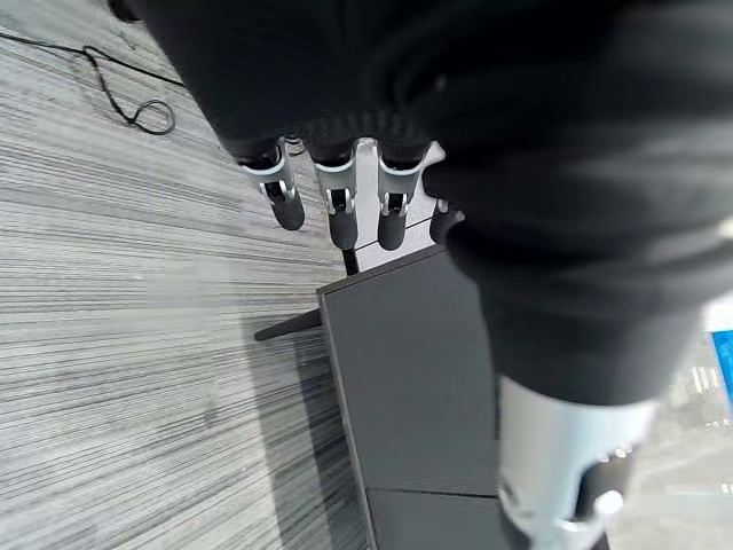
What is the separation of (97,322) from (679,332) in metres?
0.696

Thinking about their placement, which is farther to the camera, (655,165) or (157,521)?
(157,521)

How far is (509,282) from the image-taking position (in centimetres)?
6.1

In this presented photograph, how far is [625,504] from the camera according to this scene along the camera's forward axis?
1.457ft

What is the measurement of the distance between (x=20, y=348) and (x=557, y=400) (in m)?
0.656

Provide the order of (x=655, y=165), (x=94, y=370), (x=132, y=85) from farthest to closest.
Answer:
(x=132, y=85) → (x=94, y=370) → (x=655, y=165)

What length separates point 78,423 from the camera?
1.679 ft

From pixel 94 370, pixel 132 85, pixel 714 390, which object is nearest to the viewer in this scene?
pixel 714 390

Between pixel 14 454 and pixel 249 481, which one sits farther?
pixel 249 481

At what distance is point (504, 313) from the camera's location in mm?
66

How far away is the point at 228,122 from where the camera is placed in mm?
73

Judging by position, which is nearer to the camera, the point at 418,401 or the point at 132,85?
the point at 418,401

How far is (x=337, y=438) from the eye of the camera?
3.079 ft

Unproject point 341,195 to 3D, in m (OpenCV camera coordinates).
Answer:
(-0.014, -0.045, 0.155)

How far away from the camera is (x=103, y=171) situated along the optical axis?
618 millimetres

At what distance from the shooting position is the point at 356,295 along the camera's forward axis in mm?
614

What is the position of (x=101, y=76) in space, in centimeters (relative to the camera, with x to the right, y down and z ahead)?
(-50.2, -41.2, 65.2)

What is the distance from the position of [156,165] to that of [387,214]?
28.49 inches

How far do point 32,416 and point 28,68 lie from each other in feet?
1.773

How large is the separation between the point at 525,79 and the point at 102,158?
0.789 meters

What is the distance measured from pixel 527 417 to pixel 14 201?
2.353 feet

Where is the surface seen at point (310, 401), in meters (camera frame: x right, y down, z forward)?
(-0.156, 0.258, 0.891)

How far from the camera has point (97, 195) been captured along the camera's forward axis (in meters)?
0.602
